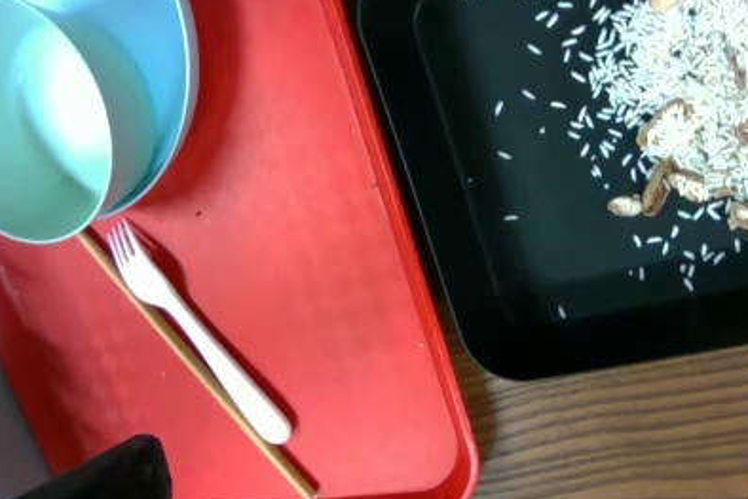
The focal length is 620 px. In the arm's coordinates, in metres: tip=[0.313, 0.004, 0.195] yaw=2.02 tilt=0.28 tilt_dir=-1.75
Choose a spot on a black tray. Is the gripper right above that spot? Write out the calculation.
Black tray: at (542, 262)
Going straight down, the gripper lands at: (563, 205)
Error right in the picture ~ -0.009 m
Error up in the picture ~ -0.028 m
Picture right, in the arm's axes = (cos(yaw), sin(yaw)) = (cos(2.02), sin(2.02)) = (-0.434, 0.901)
Picture up, in the arm's axes = (-sin(yaw), cos(yaw)) = (-0.901, -0.434)
Move = error right * picture right + error up * picture up = -0.009 * (-0.434, 0.901) + (-0.028) * (-0.901, -0.434) = (0.029, 0.004) m
Target = tip + move = (0.313, 0.004) + (0.029, 0.004) = (0.342, 0.008) m
Distance to move = sqrt(0.029**2 + 0.004**2) = 0.029 m
Lined up (within 0.02 m)? 0.029 >= 0.02, so no
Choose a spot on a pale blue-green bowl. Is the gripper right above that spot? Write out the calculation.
Pale blue-green bowl: at (27, 99)
Going straight down, the gripper lands at: (563, 205)
Error right in the picture ~ -0.296 m
Error up in the picture ~ 0.044 m
Picture right, in the arm's axes = (cos(yaw), sin(yaw)) = (cos(2.02), sin(2.02)) = (-0.434, 0.901)
Picture up, in the arm's axes = (-sin(yaw), cos(yaw)) = (-0.901, -0.434)
Move = error right * picture right + error up * picture up = -0.296 * (-0.434, 0.901) + 0.044 * (-0.901, -0.434) = (0.089, -0.286) m
Target = tip + move = (0.313, 0.004) + (0.089, -0.286) = (0.402, -0.282) m
Distance to move = sqrt(0.089**2 + (-0.286)**2) = 0.300 m
Lined up (within 0.02 m)? 0.300 >= 0.02, so no
